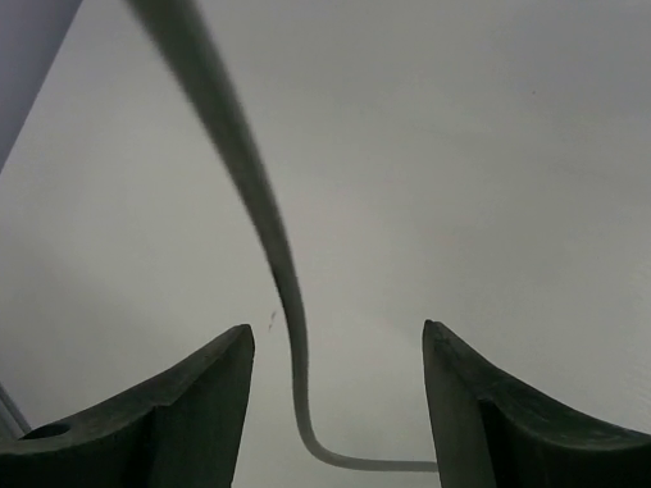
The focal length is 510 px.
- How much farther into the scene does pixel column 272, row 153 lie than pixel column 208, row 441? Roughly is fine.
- 241 millimetres
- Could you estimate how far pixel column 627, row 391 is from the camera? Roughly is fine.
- 195 millimetres
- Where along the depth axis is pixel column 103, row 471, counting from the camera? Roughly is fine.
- 63 millimetres
